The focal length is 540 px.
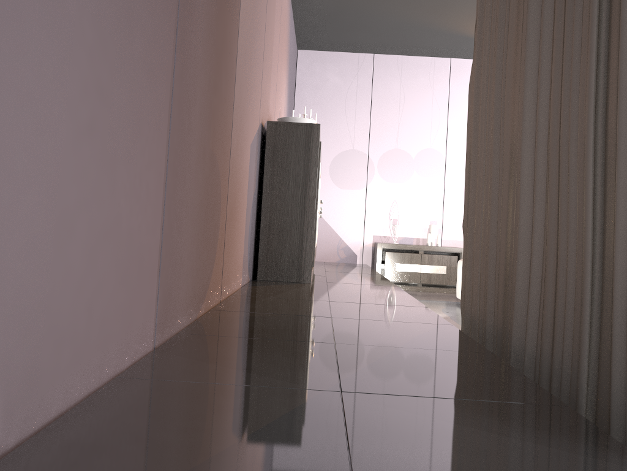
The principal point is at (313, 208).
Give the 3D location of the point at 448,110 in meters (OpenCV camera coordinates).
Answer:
(1.75, -1.28, 7.03)

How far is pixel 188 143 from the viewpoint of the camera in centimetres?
174

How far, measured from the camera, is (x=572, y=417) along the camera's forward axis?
1106mm

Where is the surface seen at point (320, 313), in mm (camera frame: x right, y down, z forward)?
(30, 446, 2322)

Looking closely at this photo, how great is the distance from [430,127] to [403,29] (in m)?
1.38

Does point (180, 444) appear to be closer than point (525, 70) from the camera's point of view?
Yes

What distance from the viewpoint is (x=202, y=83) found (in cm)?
189

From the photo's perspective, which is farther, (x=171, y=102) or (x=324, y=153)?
(x=324, y=153)

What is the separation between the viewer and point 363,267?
228 inches

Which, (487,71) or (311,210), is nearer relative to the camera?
(487,71)

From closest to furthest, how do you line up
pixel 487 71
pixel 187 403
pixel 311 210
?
pixel 187 403
pixel 487 71
pixel 311 210

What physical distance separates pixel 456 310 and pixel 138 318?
13.6 feet

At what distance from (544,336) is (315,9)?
4.85 m

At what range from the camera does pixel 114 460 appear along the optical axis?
783 mm

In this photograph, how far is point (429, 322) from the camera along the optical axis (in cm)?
224

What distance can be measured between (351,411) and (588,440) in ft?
1.42

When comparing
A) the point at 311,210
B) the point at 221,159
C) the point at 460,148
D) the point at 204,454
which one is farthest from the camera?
the point at 460,148

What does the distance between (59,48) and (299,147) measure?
281cm

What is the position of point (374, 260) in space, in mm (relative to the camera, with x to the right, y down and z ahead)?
(764, 654, 6797)

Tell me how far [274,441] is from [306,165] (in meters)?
2.85

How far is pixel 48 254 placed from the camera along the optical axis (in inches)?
34.8

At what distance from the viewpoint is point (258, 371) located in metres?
1.31

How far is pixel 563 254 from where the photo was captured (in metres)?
1.62
